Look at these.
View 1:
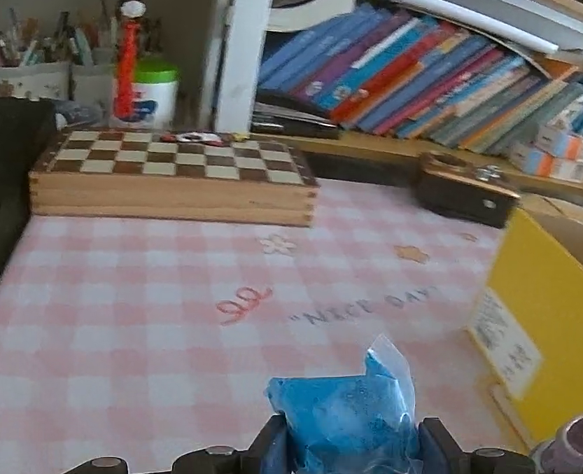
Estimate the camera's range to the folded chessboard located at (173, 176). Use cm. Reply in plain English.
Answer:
Roughly 48.6 cm from the viewpoint.
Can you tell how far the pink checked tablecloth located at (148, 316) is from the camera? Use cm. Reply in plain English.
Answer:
37.1 cm, roughly.
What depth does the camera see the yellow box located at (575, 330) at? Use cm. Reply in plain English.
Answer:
Roughly 29.1 cm.
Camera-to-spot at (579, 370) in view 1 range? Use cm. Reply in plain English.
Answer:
About 28.1 cm.
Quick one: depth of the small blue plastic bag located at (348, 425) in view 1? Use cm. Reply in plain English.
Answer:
About 13.5 cm.
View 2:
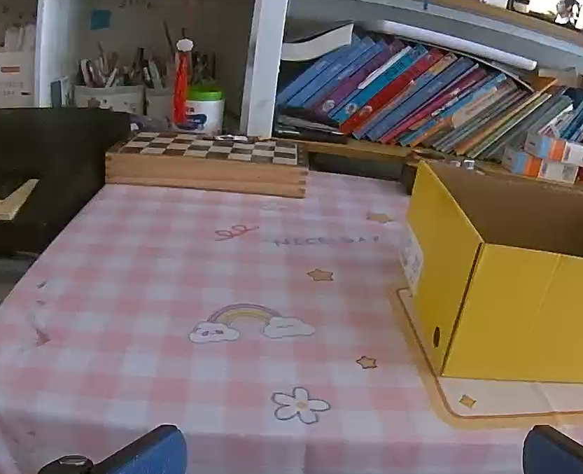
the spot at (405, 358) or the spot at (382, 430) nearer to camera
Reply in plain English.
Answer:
Pretty sure it's the spot at (382, 430).
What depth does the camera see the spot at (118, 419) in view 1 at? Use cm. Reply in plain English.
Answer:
Estimated at 28.2 cm.
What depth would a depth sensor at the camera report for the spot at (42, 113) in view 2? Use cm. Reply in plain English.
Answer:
The spot at (42, 113) in view 2 sits about 81.8 cm away.
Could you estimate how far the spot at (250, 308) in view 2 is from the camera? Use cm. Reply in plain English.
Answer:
45.5 cm or so.
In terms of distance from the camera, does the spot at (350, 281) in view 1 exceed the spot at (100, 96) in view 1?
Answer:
No.
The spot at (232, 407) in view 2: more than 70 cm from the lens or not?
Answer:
No.
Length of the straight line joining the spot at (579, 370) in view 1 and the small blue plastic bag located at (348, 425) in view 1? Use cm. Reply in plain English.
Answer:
The distance is about 22.0 cm.
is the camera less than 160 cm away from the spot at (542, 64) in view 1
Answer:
Yes.
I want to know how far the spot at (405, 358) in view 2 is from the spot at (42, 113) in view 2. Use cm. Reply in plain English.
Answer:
About 73.8 cm apart.
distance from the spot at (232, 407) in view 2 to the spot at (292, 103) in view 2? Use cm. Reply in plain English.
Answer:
approx 66.3 cm
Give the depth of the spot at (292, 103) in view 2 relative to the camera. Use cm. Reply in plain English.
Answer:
Its depth is about 90.1 cm.
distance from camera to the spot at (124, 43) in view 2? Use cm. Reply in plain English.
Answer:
Looks like 102.3 cm.
